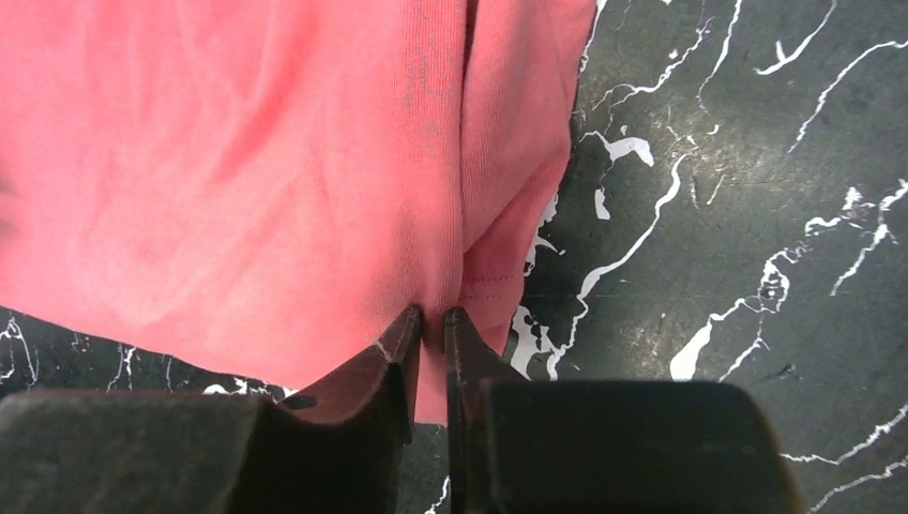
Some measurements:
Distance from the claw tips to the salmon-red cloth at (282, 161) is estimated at 7.6 cm.
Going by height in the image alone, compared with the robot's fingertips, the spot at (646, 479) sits lower.
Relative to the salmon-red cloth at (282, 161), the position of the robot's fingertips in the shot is lower.
